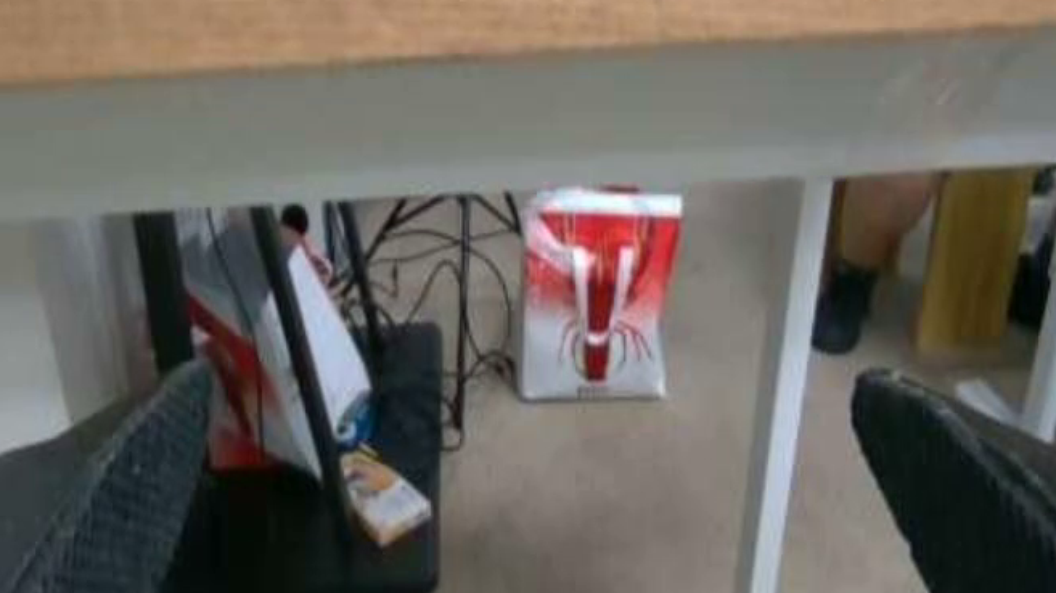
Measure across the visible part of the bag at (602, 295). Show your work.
Physical span ~ 27.2 cm
Edges: (523, 293), (664, 297)
Span in the image = sqrt((664 - 523)**2 + (297 - 293)**2) = 141 px
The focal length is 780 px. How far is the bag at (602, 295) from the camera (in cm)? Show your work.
Depth = focal length * physical span / span in the image = 780 * 27.2 / 141 = 150.5 cm
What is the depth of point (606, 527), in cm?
127.5
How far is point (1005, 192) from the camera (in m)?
1.61
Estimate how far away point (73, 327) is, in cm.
94.4
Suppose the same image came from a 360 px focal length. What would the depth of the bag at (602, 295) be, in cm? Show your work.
Depth = focal length * physical span / span in the image = 360 * 27.2 / 141 = 69.4 cm
